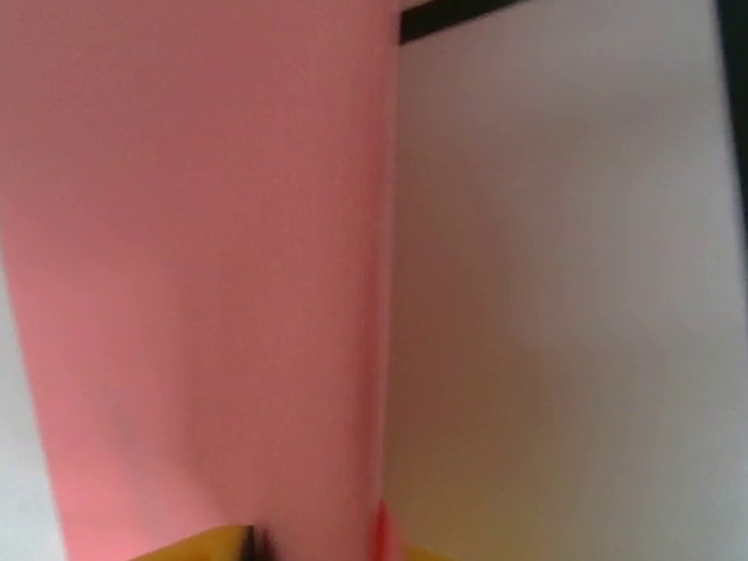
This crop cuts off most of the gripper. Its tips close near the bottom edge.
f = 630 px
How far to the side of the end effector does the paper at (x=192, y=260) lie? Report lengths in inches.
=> 0.6 in left, approximately.
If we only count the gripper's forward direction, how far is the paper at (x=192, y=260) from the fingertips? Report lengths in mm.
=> Close to 24 mm.
